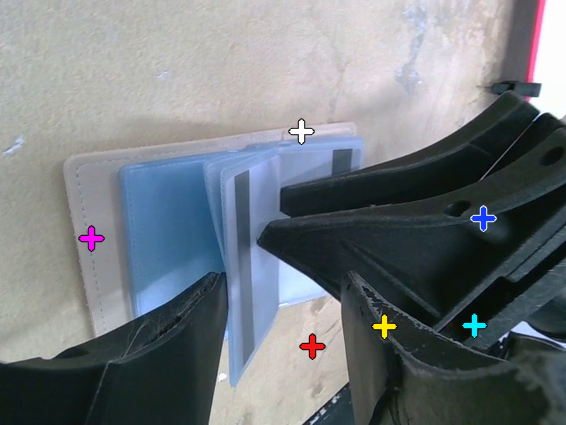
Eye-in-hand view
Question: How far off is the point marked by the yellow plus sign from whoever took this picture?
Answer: 8.8 centimeters

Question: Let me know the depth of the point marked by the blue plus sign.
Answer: 12.5 centimeters

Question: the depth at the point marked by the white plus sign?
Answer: 20.4 centimeters

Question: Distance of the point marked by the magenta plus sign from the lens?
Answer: 14.4 centimeters

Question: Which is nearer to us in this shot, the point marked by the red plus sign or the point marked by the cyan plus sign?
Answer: the point marked by the cyan plus sign

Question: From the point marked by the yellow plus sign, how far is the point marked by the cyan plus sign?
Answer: 8.2 centimeters

